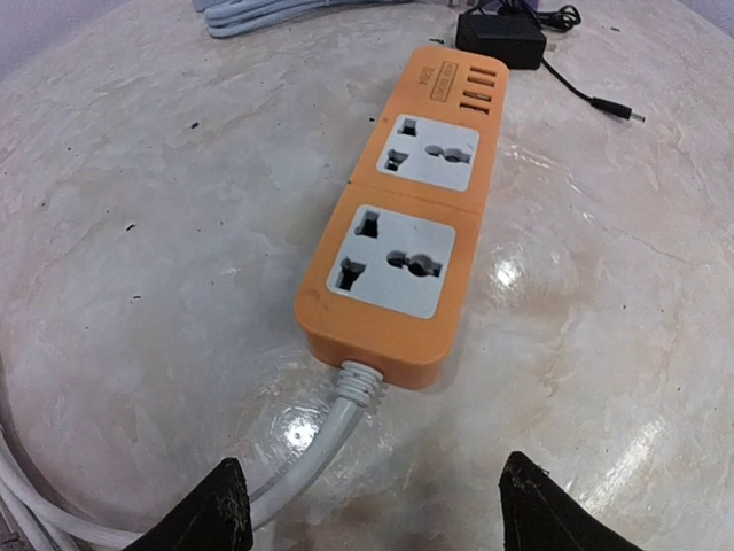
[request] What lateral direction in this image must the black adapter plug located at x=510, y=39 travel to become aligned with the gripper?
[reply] left
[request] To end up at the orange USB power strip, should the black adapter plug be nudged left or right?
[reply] left
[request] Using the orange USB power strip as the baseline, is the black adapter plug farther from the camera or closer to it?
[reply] farther
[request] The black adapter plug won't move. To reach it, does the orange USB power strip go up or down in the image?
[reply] up
